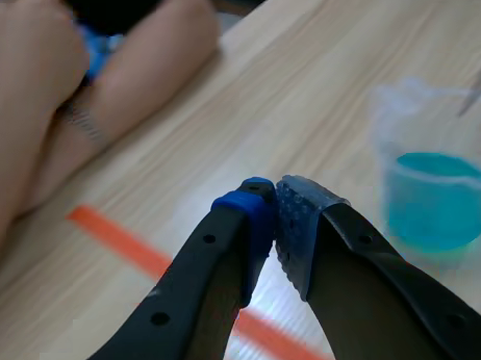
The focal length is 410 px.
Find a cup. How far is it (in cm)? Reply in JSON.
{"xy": [449, 163], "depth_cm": 31.1}
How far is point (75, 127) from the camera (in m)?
0.394
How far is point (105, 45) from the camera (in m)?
0.482
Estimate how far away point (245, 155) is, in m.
0.401
